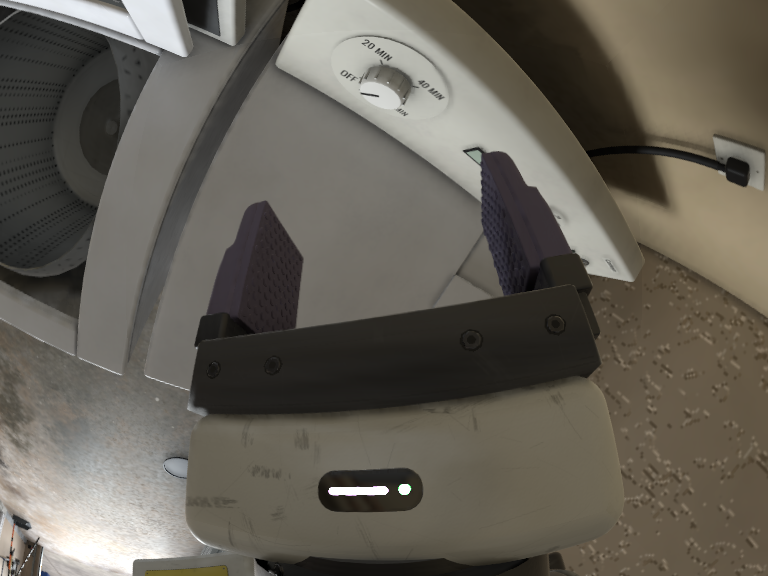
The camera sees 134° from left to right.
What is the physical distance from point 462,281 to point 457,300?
0.04m

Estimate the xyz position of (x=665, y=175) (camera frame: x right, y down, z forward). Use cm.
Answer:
(52.2, -20.9, 42.7)

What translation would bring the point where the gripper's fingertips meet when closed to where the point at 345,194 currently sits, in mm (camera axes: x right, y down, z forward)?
(-56, -109, 347)

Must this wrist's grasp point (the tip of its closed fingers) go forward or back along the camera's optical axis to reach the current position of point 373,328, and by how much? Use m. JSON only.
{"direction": "back", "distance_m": 0.058}

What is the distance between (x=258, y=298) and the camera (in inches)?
4.07

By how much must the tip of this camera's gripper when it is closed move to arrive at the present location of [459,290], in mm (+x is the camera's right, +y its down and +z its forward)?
(148, 36, 500)

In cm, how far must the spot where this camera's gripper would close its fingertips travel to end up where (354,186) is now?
36.9

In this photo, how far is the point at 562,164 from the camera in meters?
0.34

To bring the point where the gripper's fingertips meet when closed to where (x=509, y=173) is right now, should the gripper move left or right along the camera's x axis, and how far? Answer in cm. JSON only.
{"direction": "right", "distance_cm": 4.2}

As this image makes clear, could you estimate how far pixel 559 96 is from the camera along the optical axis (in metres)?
0.47

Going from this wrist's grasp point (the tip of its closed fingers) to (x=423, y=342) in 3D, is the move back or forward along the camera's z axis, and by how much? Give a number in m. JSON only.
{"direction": "back", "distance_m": 0.063}

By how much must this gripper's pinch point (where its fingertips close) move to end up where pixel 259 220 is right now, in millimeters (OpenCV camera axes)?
(-44, 6, -16)

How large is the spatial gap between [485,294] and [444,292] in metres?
0.10

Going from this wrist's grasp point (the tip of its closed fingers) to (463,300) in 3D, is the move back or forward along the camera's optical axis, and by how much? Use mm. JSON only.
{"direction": "forward", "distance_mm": 516}

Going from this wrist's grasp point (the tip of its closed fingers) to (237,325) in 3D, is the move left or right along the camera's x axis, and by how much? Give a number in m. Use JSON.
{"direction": "left", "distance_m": 0.043}

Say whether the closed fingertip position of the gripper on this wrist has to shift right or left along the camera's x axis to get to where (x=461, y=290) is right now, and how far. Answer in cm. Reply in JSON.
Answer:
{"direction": "right", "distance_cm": 15.3}

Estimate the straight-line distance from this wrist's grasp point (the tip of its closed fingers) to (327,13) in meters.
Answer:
0.25

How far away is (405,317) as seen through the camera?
0.07m

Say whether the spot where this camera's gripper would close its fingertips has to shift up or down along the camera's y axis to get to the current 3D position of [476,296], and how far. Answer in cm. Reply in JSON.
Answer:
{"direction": "down", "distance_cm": 4.8}
